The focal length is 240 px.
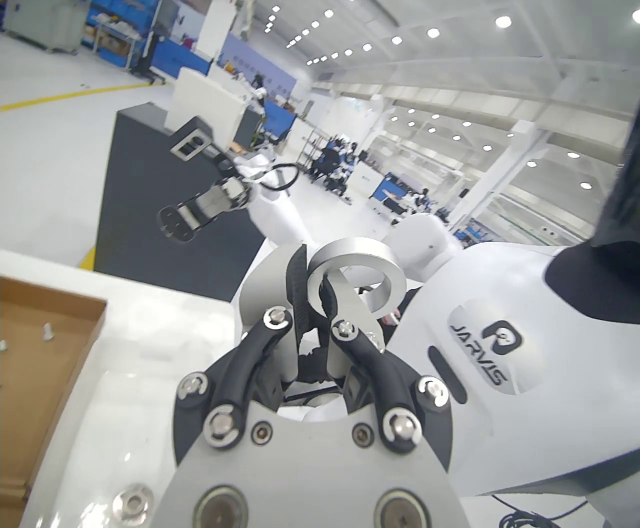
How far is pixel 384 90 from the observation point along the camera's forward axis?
675.7 cm

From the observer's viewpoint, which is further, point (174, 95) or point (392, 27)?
point (392, 27)

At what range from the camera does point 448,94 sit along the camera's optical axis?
6037 millimetres

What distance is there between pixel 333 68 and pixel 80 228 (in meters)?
7.99

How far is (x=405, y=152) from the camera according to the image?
6885mm

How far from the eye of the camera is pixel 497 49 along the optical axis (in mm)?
4204

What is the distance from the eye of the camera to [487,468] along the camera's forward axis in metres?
0.23

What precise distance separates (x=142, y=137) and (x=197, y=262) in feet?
2.09

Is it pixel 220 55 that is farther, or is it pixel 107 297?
pixel 220 55

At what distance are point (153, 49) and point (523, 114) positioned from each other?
806.0cm

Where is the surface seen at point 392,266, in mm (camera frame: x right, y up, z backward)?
(39, 1, -116)

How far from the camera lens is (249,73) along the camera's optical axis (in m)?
5.96

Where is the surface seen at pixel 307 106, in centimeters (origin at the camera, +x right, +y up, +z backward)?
(-13.1, 459.5, -668.3)

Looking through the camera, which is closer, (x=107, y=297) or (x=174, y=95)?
(x=107, y=297)

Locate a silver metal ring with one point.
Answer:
(357, 279)

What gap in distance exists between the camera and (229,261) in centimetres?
136.1

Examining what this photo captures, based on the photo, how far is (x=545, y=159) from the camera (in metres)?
4.81

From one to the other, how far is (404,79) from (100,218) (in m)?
8.14
